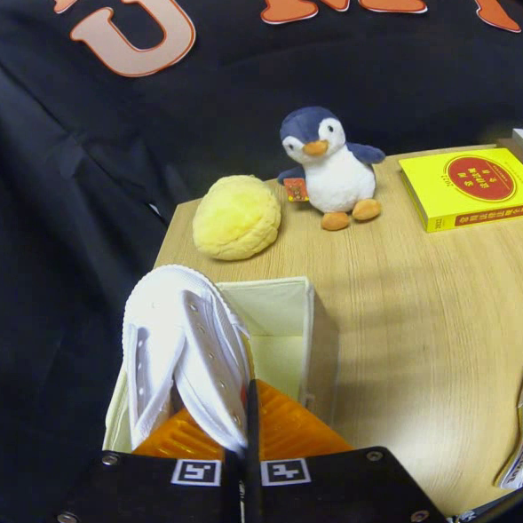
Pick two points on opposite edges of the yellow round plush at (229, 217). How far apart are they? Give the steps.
Physical size ~ 14.9 cm
Edge pixels: (193, 217), (281, 217)
Size in pixels = 281 - 193 = 88 px
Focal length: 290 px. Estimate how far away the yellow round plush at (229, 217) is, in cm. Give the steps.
Distance = focal length * physical size / size in pixels = 290 * 14.9 / 88 = 49.1 cm
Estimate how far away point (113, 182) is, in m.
0.852
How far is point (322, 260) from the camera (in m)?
0.449
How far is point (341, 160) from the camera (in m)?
0.404
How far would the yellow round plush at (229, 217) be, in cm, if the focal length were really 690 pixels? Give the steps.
Distance = focal length * physical size / size in pixels = 690 * 14.9 / 88 = 116.8 cm
